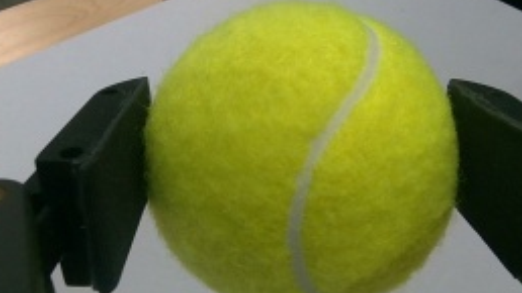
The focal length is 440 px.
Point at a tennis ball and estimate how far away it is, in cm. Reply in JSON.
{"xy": [300, 132], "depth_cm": 7.8}
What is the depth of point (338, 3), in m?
0.436
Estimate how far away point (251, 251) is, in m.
0.084
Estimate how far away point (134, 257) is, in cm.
23.4
